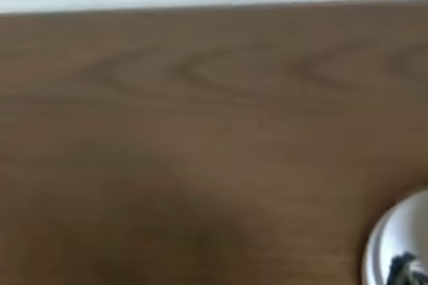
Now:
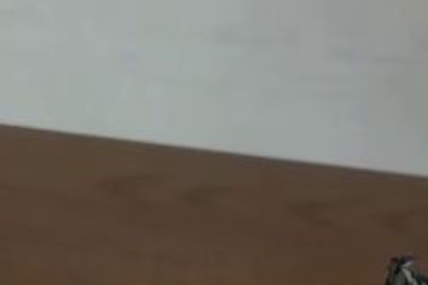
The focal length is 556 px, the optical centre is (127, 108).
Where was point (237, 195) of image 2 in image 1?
[231, 62]
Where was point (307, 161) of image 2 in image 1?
[307, 2]
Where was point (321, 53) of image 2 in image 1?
out of view
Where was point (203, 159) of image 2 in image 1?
[192, 21]
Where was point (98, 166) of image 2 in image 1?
[78, 52]
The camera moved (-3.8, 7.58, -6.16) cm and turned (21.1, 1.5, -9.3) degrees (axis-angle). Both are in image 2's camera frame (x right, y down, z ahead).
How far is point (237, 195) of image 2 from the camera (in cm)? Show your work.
In image 1: (231, 62)
Lens distortion: small
Without the rotation = (231, 62) rotated by (-21.1, -1.5, 9.3) degrees = (209, 288)
Shift in y = 288 - 195 = 93 px
Pixels from centre = 288 - 108 = 180 px
Depth = (focal length · move down - pixels from centre · move ahead) / shift = (556 · 7.58 - 180 · (-6.16)) / 93 = (4214.48 - (-1108.8)) / 93 = 5323.28 / 93 = 57.2 cm
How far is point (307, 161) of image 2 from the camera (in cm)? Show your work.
In image 1: (307, 2)
Lens distortion: small
Without the rotation = (307, 2) rotated by (-21.1, -1.5, 9.3) degrees = (290, 238)
Shift in y = 238 - 161 = 77 px
Pixels from centre = 238 - 108 = 130 px
Depth = (focal length · move down - pixels from centre · move ahead) / shift = (556 · 7.58 - 130 · (-6.16)) / 77 = (4214.48 - (-800.8)) / 77 = 5015.28 / 77 = 65.1 cm
